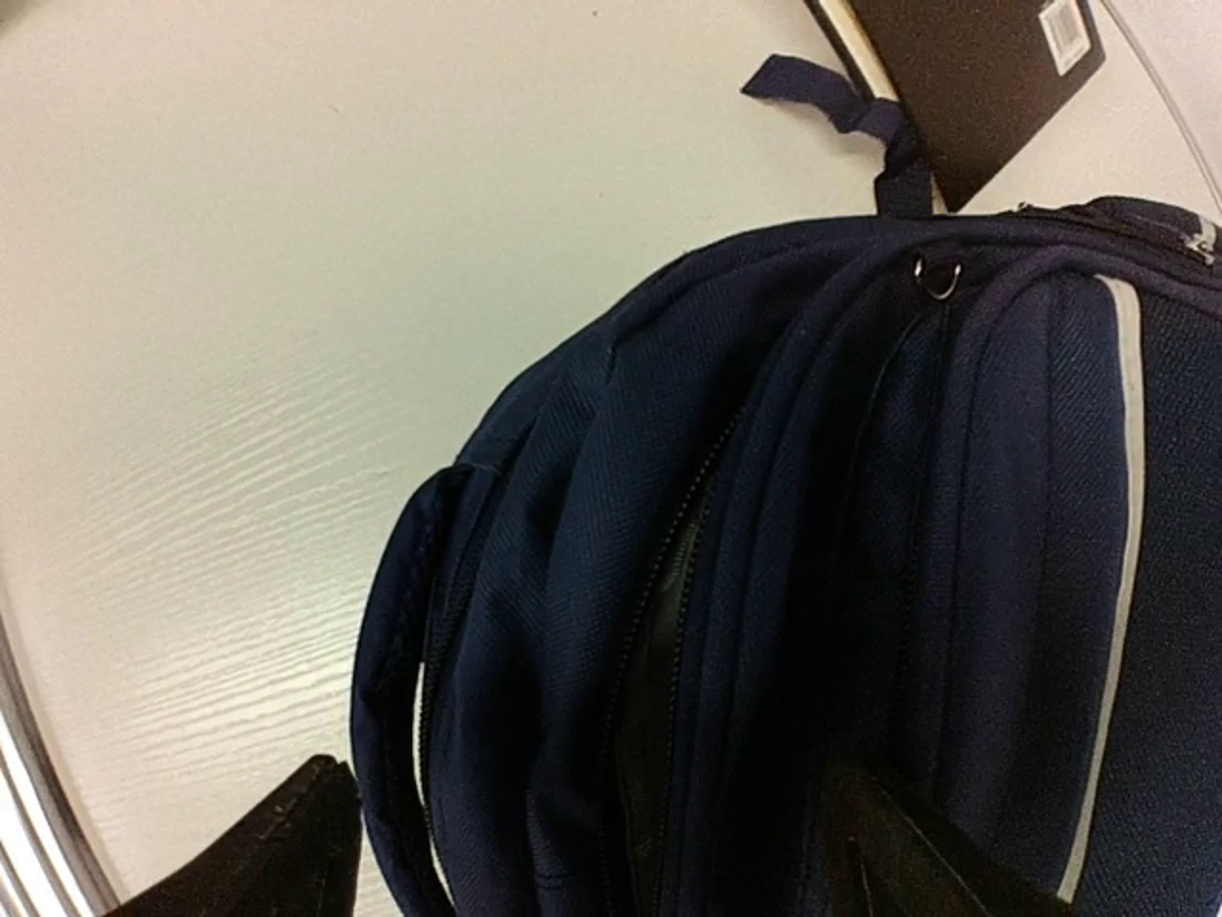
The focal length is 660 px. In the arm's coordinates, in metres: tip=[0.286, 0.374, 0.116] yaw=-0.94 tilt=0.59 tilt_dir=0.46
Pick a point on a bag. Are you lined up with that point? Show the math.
Bag: at (863, 491)
Where the gripper would land: (602, 763)
Offset right in the picture ≈ 0.041 m
Offset up in the picture ≈ 0.046 m
Picture right, in the arm's axes = (cos(yaw), sin(yaw)) = (cos(-0.94), sin(-0.94)) = (0.590, -0.808)
Picture up, in the arm's axes = (-sin(yaw), cos(yaw)) = (0.808, 0.590)
Move = offset right · picture right + offset up · picture up = 0.041 · (0.590, -0.808) + 0.046 · (0.808, 0.590) = (0.061, -0.006) m
Target = tip + move = (0.286, 0.374) + (0.061, -0.006) = (0.347, 0.368) m
Length of the move = √(0.061² + (-0.006)²) = 0.061 m
Lined up (within 0.02 m)? 0.061 ≥ 0.02, so no
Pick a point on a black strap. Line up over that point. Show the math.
Black strap: at (799, 81)
Where the gripper would land: (602, 763)
Offset right in the picture ≈ 0.101 m
Offset up in the picture ≈ 0.231 m
Picture right, in the arm's axes = (cos(yaw), sin(yaw)) = (cos(-0.94), sin(-0.94)) = (0.590, -0.808)
Picture up, in the arm's axes = (-sin(yaw), cos(yaw)) = (0.808, 0.590)
Move = offset right · picture right + offset up · picture up = 0.101 · (0.590, -0.808) + 0.231 · (0.808, 0.590) = (0.246, 0.055) m
Target = tip + move = (0.286, 0.374) + (0.246, 0.055) = (0.532, 0.429) m
Length of the move = √(0.246² + 0.055²) = 0.252 m
Lined up already (within 0.02 m)? 0.252 ≥ 0.02, so no
